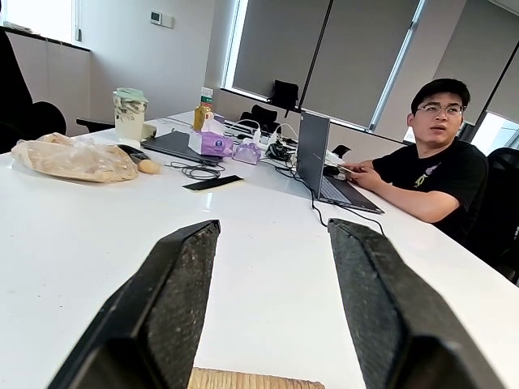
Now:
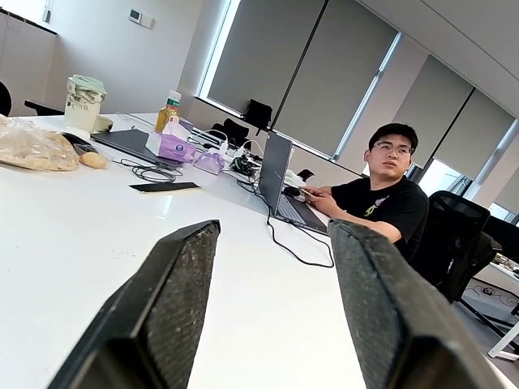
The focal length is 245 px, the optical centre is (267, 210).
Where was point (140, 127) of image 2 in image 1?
[179, 128]
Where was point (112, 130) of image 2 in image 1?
[156, 135]
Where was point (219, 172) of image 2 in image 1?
[257, 161]
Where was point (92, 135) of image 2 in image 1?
[142, 143]
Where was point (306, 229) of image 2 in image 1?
[352, 209]
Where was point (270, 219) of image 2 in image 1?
[314, 202]
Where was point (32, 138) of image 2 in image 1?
[96, 154]
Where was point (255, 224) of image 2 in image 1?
[301, 209]
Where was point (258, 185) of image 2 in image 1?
[296, 170]
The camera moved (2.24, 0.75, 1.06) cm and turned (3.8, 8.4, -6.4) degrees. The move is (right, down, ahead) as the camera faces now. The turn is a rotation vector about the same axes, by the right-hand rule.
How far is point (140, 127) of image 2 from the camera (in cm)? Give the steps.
Same point in image 1: (179, 128)
Lens distortion: small
With the camera's turn undone = (179, 128) rotated by (-3.8, -8.4, 6.4) degrees = (148, 129)
Shift in x = 148 − 140 = 8 px, too small to triangulate
Depth ≈ 103.5 cm
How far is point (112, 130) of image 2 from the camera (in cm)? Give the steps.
Same point in image 1: (156, 135)
Lens distortion: small
With the camera's turn undone = (156, 135) rotated by (-3.8, -8.4, 6.4) degrees = (121, 133)
Shift in x = 121 − 112 = 9 px, too small to triangulate
Depth ≈ 82.0 cm
